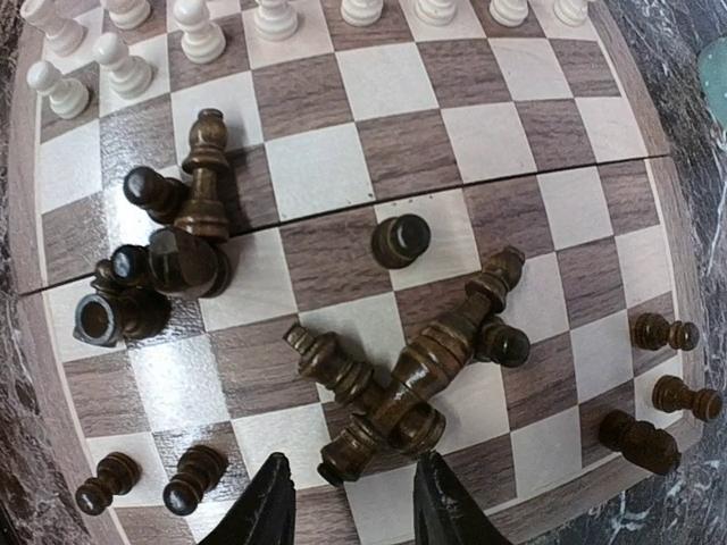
Weighing the point at (637, 496) against the point at (473, 362) for camera distance, the nearer is the point at (473, 362).
Measured in 3D, the distance from the point at (677, 416) to the point at (358, 109) is 193 mm.
The camera depth at the point at (615, 396) is 127 mm.
Measured from the camera, the point at (358, 109) is 124 mm away.
